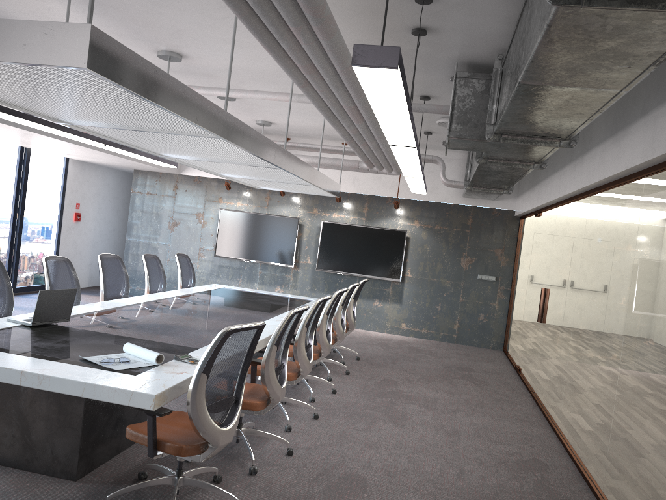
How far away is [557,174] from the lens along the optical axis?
22.4 ft

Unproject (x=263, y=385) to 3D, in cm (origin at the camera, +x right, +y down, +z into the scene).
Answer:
(-49, 96, 410)

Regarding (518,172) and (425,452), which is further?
(518,172)

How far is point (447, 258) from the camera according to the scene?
1059cm

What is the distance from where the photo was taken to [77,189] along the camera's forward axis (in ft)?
37.3

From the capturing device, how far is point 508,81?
3.98 m

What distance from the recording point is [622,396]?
4081 millimetres

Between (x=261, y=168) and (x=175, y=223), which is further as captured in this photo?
(x=175, y=223)

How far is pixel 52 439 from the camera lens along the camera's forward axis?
3.58 meters

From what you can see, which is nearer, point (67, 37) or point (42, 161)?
point (67, 37)

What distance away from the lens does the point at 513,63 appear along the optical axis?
3.75 m

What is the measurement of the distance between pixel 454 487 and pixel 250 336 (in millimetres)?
1970

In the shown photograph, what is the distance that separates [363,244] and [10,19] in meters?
8.46

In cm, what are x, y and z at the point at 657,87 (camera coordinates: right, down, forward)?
(213, -107, 379)

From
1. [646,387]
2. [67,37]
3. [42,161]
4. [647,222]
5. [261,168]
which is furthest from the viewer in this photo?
[42,161]

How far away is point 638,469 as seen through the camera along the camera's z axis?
3.62 metres

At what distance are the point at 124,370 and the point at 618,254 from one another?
3.75 m

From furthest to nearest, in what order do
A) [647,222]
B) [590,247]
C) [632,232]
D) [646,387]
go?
[590,247], [632,232], [647,222], [646,387]

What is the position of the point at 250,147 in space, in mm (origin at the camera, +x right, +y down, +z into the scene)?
(-671, -835, 4704)

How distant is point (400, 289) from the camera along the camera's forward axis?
423 inches

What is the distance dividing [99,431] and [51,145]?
6388mm

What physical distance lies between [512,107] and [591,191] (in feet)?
7.31

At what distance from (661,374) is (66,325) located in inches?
166
